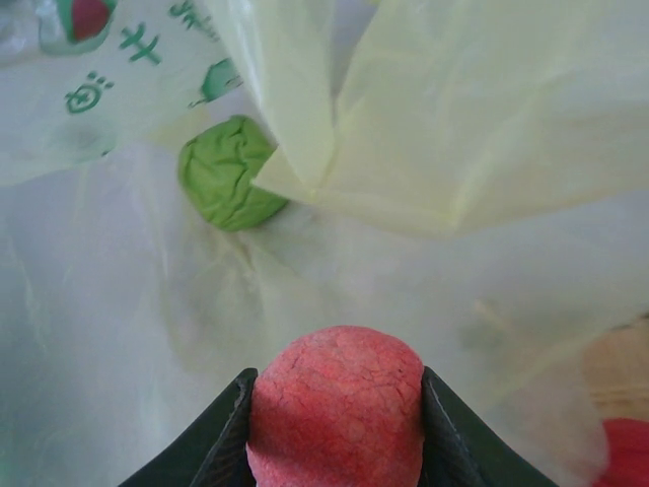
Input: Find which of the green fruit at (x=230, y=172) and the red fruit at (x=336, y=405) lies farther from the camera.
Output: Looking at the green fruit at (x=230, y=172) and the red fruit at (x=336, y=405), the one further back is the green fruit.
Input: Find which of the surface at (x=573, y=105) and the surface at (x=212, y=206) lies farther from the camera.
Output: Looking at the surface at (x=573, y=105) and the surface at (x=212, y=206), the one further back is the surface at (x=212, y=206).
Input: Find which of the surface at (x=411, y=411) and the surface at (x=619, y=120) lies farther from the camera.
Output: Looking at the surface at (x=411, y=411) and the surface at (x=619, y=120), the one further back is the surface at (x=619, y=120).
Input: Find which of the surface at (x=597, y=133) and the surface at (x=249, y=365) lies farther from the camera.
Output: Looking at the surface at (x=597, y=133) and the surface at (x=249, y=365), the one further back is the surface at (x=249, y=365).
Input: Does the surface at (x=306, y=303) lie beyond 48 cm of the camera? Yes or no?
Output: no
Input: Between the surface at (x=212, y=206) and the green fruit at (x=230, y=172), what's the distance? Use centimetres.
Output: The distance separating the surface at (x=212, y=206) and the green fruit at (x=230, y=172) is roughly 2.6 cm.
Input: Checking: how far is the surface at (x=597, y=133) from the red fruit at (x=336, y=405)? Use centimetres.
Output: In the real scene, the surface at (x=597, y=133) and the red fruit at (x=336, y=405) are separated by 20.2 cm, point to point.
Input: What's the spatial distance between the surface at (x=619, y=120) and the surface at (x=411, y=411)? Use centimetres.
Output: Measured point to point, the surface at (x=619, y=120) and the surface at (x=411, y=411) are 19.9 cm apart.
